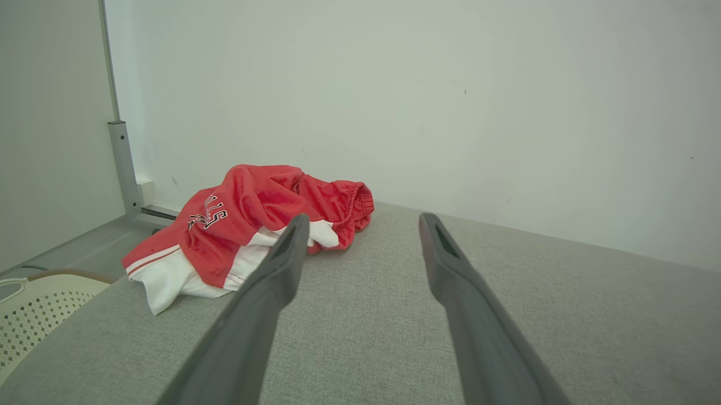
- Measure the garment near (247, 219) to the point at (123, 58), straight line. Use centimeters. Number only.
= 84.5
- Measure the point at (409, 244) to the point at (519, 277), straight line. Use centimeters. Number only.
= 13.8
- Measure the point at (177, 81) to the point at (268, 319), straight line. Use centimeters. Number only.
= 95.0
- Measure the point at (117, 213) to the point at (560, 157), straight line. Use centimeters. Number only.
= 125.9
- Report the depth value at the point at (519, 277). Use centimeters. Number only.
= 33.5
